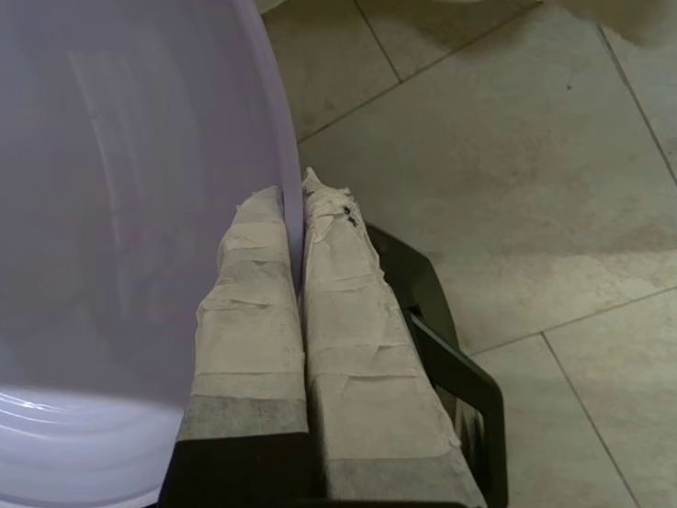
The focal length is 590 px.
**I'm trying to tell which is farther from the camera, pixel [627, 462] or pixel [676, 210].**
Pixel [627, 462]

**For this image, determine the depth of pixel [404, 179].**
709 mm

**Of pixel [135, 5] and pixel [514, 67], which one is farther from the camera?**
Pixel [514, 67]

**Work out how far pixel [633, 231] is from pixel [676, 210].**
43 mm

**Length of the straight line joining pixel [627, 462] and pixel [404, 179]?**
442 mm

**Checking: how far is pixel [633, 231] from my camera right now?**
679 mm

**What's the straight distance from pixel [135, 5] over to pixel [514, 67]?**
574 mm

